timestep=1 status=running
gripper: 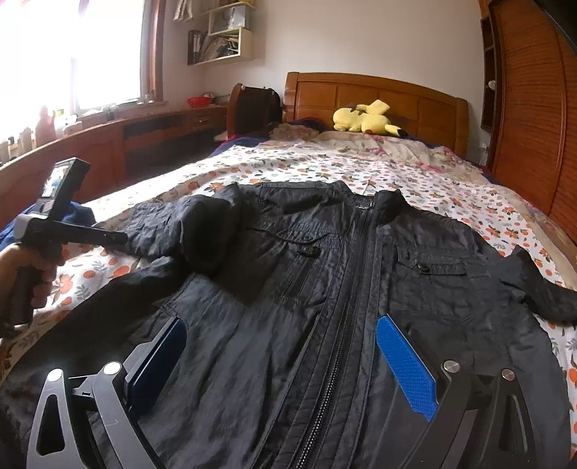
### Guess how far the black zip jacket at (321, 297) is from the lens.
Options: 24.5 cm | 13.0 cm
24.5 cm

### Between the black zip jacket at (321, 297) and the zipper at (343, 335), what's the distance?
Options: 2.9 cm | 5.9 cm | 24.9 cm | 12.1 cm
5.9 cm

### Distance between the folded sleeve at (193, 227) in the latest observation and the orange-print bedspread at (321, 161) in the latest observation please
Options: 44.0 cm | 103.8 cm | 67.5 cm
67.5 cm

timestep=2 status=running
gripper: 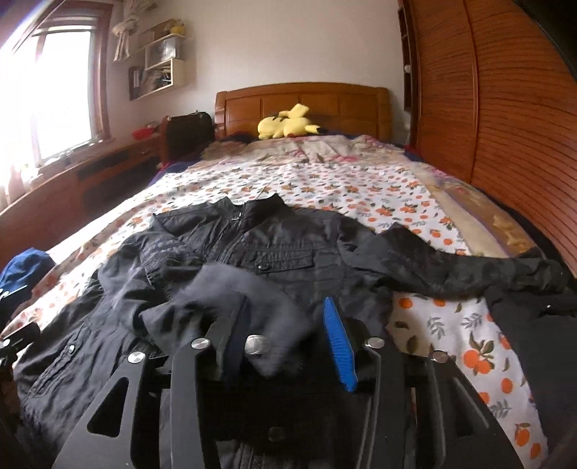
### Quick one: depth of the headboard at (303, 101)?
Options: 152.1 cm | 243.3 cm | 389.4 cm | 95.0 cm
152.1 cm

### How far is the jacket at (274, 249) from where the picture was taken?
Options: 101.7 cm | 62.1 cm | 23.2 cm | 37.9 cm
37.9 cm

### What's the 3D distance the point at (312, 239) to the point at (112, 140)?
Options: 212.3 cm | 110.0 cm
212.3 cm

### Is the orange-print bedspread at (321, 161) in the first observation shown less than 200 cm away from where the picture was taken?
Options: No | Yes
Yes

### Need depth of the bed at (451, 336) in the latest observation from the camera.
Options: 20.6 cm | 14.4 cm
20.6 cm

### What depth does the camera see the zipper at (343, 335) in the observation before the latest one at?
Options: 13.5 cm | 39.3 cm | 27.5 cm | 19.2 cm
19.2 cm

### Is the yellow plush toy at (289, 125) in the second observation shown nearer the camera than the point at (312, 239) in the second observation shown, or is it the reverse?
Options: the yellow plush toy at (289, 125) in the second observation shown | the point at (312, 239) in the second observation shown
the point at (312, 239) in the second observation shown

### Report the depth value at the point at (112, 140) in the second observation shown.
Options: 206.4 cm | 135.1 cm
135.1 cm

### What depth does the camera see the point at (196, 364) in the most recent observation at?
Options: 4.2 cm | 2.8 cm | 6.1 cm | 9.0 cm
6.1 cm

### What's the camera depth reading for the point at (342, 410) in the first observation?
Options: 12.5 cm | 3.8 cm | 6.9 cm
12.5 cm

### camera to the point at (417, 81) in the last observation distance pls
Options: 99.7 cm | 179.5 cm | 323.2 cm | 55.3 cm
99.7 cm

